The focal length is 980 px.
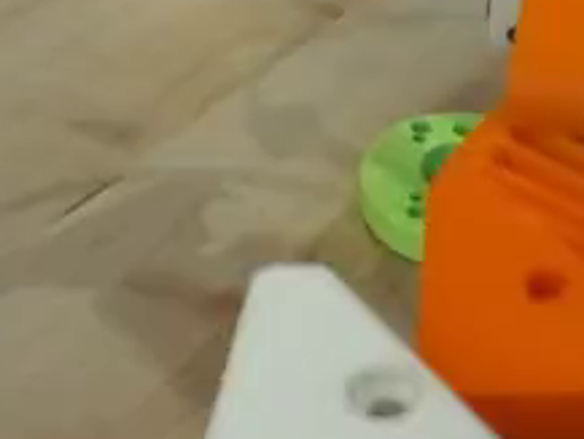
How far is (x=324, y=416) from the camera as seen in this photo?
0.363 feet

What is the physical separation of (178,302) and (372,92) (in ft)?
0.528

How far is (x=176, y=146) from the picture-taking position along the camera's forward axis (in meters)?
0.461

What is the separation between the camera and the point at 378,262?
0.403 metres

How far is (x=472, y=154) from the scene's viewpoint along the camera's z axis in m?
0.154

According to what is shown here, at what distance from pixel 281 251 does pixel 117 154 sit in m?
0.096

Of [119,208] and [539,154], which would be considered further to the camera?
[119,208]

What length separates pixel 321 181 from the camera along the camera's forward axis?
1.449 feet

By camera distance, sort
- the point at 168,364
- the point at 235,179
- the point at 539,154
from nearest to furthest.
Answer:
the point at 539,154, the point at 168,364, the point at 235,179

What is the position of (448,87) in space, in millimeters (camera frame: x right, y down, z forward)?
(79, -67, 495)

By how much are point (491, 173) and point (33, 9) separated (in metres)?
0.448

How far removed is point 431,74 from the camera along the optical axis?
506 millimetres

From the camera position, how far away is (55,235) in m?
0.421

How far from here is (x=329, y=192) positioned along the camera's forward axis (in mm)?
437

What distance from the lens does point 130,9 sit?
0.553 m

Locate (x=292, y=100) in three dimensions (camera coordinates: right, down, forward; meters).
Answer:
(0.001, -0.058, 0.488)

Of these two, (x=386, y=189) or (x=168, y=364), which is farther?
(x=386, y=189)

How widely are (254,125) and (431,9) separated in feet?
0.486

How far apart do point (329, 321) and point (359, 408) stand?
0.043 feet

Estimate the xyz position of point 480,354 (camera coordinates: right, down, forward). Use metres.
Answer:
(0.023, 0.017, 0.119)

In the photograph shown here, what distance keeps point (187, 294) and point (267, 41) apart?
0.600 ft

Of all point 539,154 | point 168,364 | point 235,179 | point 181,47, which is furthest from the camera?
point 181,47
